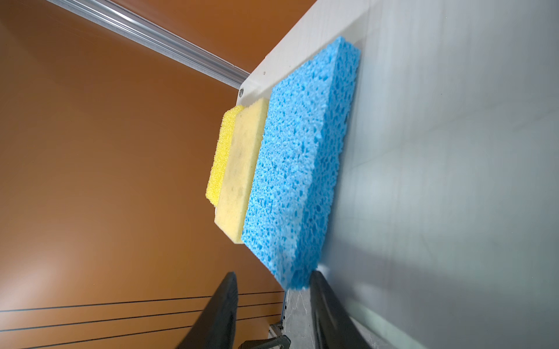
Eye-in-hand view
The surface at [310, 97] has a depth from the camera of 4.5 in.
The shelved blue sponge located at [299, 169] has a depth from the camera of 4.3 in.
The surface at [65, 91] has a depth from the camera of 17.1 in.
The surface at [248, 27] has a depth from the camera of 17.5 in.
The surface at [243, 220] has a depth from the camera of 6.2 in.
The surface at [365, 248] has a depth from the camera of 3.3 in.
